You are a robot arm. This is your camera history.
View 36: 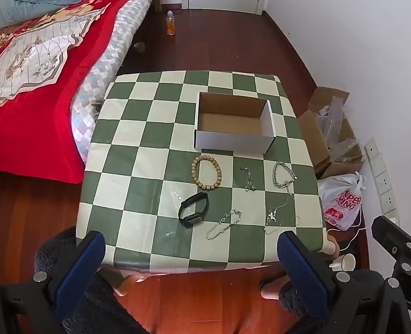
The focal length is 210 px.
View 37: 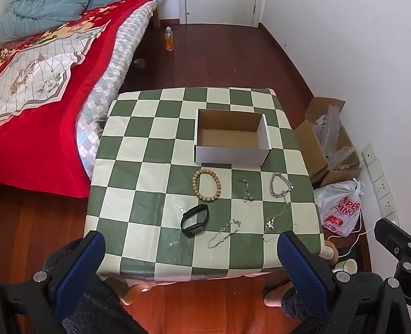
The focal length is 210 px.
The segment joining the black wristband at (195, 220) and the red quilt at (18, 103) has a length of 88.7 cm.
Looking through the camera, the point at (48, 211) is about 86.0 cm away.
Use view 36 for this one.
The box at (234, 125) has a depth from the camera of 54.3 cm.
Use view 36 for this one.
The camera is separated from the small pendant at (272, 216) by 43.6 cm.
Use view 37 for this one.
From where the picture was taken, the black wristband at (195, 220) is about 45.3 cm away.
